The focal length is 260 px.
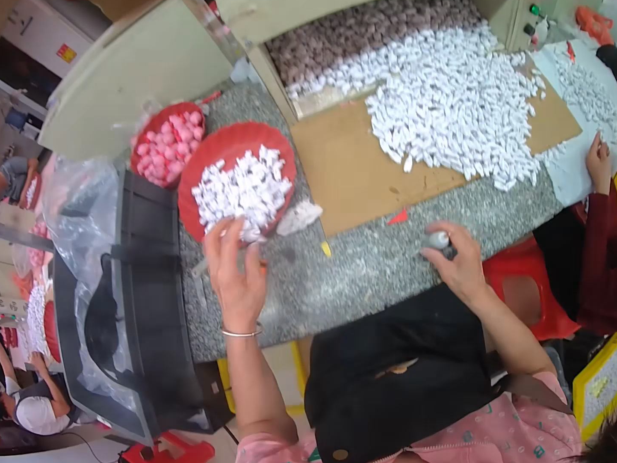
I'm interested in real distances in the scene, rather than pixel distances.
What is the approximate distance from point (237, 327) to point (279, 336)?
5.63 inches

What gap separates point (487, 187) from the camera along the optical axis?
0.38 metres

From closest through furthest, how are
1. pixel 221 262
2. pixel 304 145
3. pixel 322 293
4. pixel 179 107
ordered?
1. pixel 221 262
2. pixel 322 293
3. pixel 304 145
4. pixel 179 107

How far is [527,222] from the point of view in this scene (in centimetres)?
34.7

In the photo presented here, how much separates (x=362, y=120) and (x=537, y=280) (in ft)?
2.35

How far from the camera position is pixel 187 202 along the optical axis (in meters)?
0.49

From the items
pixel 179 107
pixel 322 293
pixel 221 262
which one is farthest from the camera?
pixel 179 107

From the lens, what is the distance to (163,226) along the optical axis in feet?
1.66

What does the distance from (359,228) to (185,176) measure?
36.1 centimetres

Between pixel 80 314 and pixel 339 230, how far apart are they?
0.63 metres

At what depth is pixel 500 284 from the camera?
2.563 ft

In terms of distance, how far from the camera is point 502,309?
290 millimetres

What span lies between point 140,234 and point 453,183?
589 millimetres

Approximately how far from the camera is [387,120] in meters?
0.42

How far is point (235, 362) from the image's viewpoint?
0.31m

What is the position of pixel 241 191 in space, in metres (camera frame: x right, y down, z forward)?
(-0.125, -0.074, 0.473)

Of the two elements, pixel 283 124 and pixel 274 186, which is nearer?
pixel 274 186

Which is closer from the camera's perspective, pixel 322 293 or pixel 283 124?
pixel 322 293

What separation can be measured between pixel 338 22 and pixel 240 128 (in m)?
0.35

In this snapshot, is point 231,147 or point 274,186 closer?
point 274,186

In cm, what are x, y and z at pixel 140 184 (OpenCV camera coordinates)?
(-32.5, -8.9, 42.8)

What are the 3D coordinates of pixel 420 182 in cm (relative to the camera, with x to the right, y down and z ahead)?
(19.1, -8.0, 41.2)

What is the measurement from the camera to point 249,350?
0.31 meters
